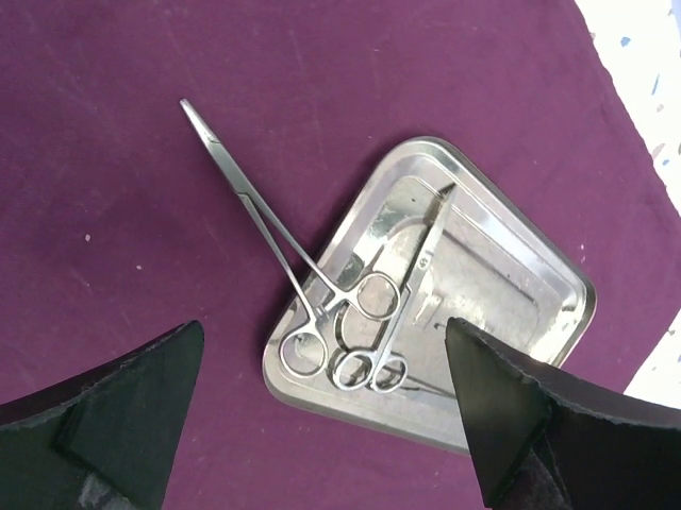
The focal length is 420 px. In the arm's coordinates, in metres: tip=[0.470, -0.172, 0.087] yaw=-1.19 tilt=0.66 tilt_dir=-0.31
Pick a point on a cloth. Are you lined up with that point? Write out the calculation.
Cloth: at (129, 239)
Where the gripper would land if lowered vertically: (268, 265)
Offset right in the image ≈ -0.060 m
Offset up in the image ≈ 0.021 m
Image right, in the arm's axes = (cos(yaw), sin(yaw)) = (cos(-1.19), sin(-1.19)) = (0.372, -0.928)
Image up, in the arm's axes = (-sin(yaw), cos(yaw)) = (0.928, 0.372)
Move = offset right · image right + offset up · image up = -0.060 · (0.372, -0.928) + 0.021 · (0.928, 0.372) = (-0.003, 0.063) m
Target = tip + move = (0.470, -0.172) + (-0.003, 0.063) = (0.467, -0.109) m
Length of the move = √((-0.003)² + 0.063²) = 0.063 m
Lined up (within 0.02 m)? 0.063 ≥ 0.02, so no
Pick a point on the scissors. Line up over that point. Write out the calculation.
Scissors: at (256, 206)
Where the gripper would land if lowered vertically: (268, 265)
Offset right in the image ≈ -0.004 m
Offset up in the image ≈ 0.030 m
Image right, in the arm's axes = (cos(yaw), sin(yaw)) = (cos(-1.19), sin(-1.19)) = (0.372, -0.928)
Image up, in the arm's axes = (-sin(yaw), cos(yaw)) = (0.928, 0.372)
Move = offset right · image right + offset up · image up = -0.004 · (0.372, -0.928) + 0.030 · (0.928, 0.372) = (0.026, 0.015) m
Target = tip + move = (0.470, -0.172) + (0.026, 0.015) = (0.496, -0.157) m
Length of the move = √(0.026² + 0.015²) = 0.030 m
Already lined up (within 0.02 m)? 0.030 ≥ 0.02, so no
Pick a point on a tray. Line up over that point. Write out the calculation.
Tray: at (497, 275)
Where the gripper would land if lowered vertically: (268, 265)
Offset right in the image ≈ 0.155 m
Offset up in the image ≈ -0.032 m
Image right, in the arm's axes = (cos(yaw), sin(yaw)) = (cos(-1.19), sin(-1.19)) = (0.372, -0.928)
Image up, in the arm's axes = (-sin(yaw), cos(yaw)) = (0.928, 0.372)
Move = offset right · image right + offset up · image up = 0.155 · (0.372, -0.928) + (-0.032) · (0.928, 0.372) = (0.028, -0.156) m
Target = tip + move = (0.470, -0.172) + (0.028, -0.156) = (0.498, -0.328) m
Length of the move = √(0.028² + (-0.156)²) = 0.158 m
Already lined up (within 0.02 m)? 0.158 ≥ 0.02, so no
